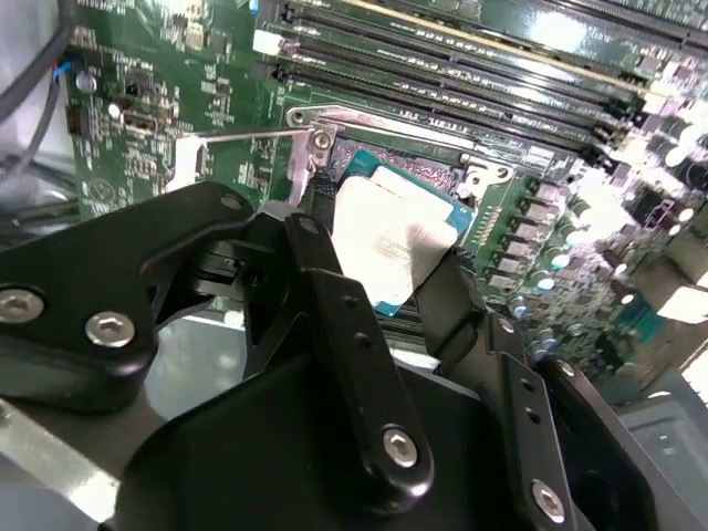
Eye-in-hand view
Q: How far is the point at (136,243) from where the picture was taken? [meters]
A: Around 0.078 meters.
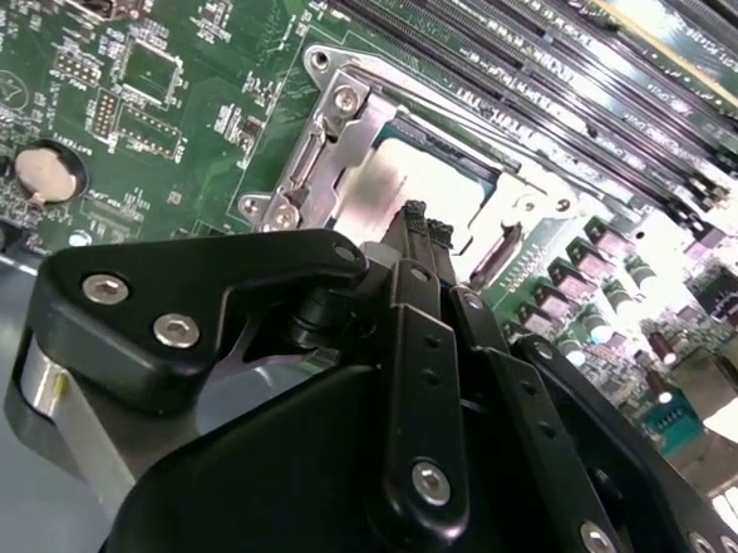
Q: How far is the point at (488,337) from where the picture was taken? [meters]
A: Around 0.110 meters.
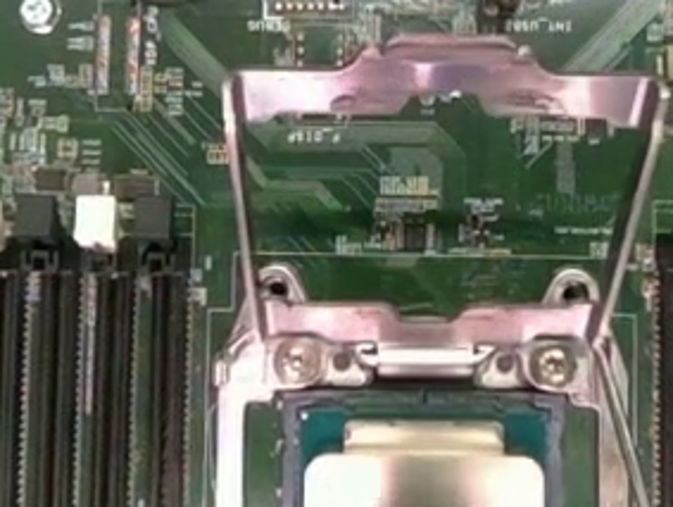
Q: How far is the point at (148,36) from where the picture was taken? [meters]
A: Around 0.180 meters.
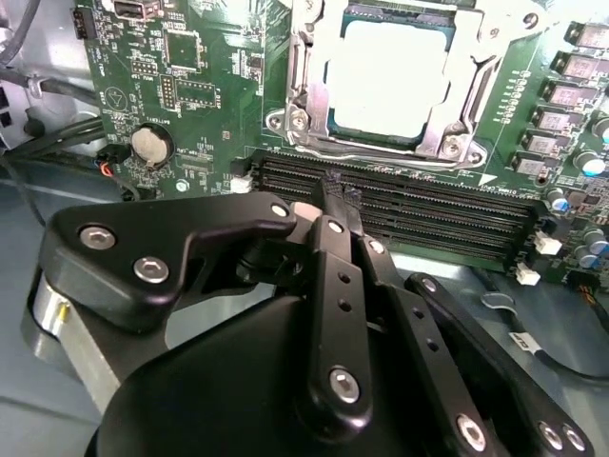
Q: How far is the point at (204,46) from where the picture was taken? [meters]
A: Around 0.167 meters.
